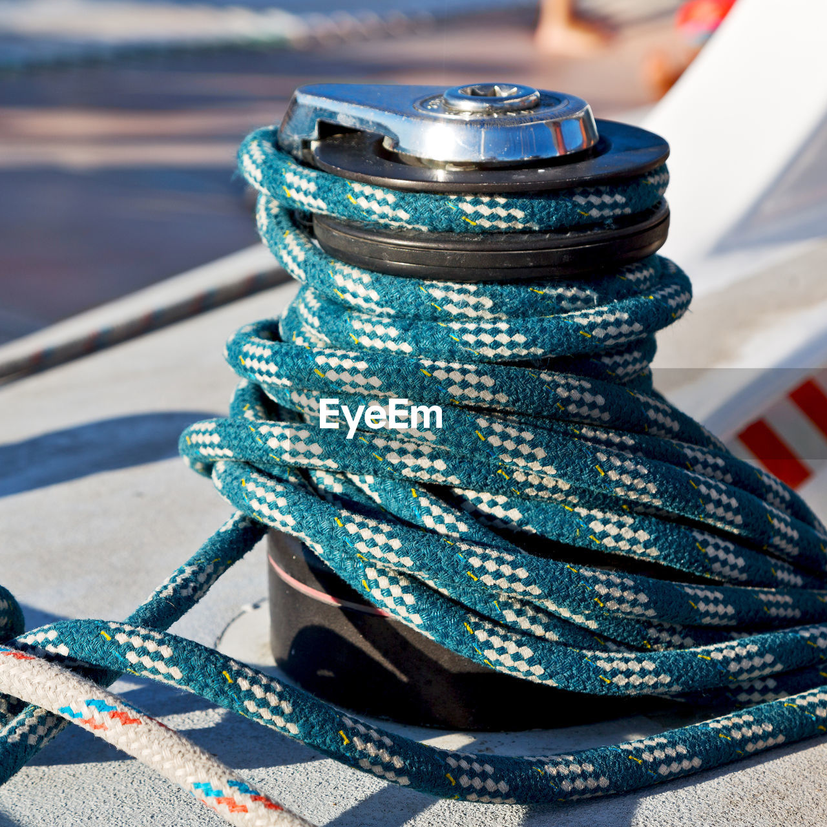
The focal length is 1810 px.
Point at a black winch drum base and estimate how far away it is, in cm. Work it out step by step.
Location: (399, 661)
Endpoints: (271, 608), (667, 705)
Apparent span = √((667 - 271)² + (705 - 608)²) = 408 px
Real span ≈ 13.9 cm
Depth = focal length × real span / apparent span = 1810 × 13.9 / 408 = 61.7 cm
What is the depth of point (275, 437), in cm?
59.4
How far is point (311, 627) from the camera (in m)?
0.626
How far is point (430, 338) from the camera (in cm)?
58.0
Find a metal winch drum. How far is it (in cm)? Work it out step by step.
Location: (446, 163)
Endpoints: (397, 718), (481, 83)
Apparent span = √((481 - 397)² + (718 - 83)²) = 641 px
Real span ≈ 21.5 cm
Depth = focal length × real span / apparent span = 1810 × 21.5 / 641 = 60.7 cm
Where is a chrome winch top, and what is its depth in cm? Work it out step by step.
Location: (460, 136)
Endpoints: (279, 129), (666, 149)
Apparent span = √((666 - 279)² + (149 - 129)²) = 388 px
Real span ≈ 12.7 cm
Depth = focal length × real span / apparent span = 1810 × 12.7 / 388 = 59.2 cm
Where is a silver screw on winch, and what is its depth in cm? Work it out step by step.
Location: (491, 97)
Endpoints: (442, 98), (539, 97)
Apparent span = √((539 - 442)² + (98 - 97)²) = 97 px
Real span ≈ 3.2 cm
Depth = focal length × real span / apparent span = 1810 × 3.2 / 97 = 59.7 cm
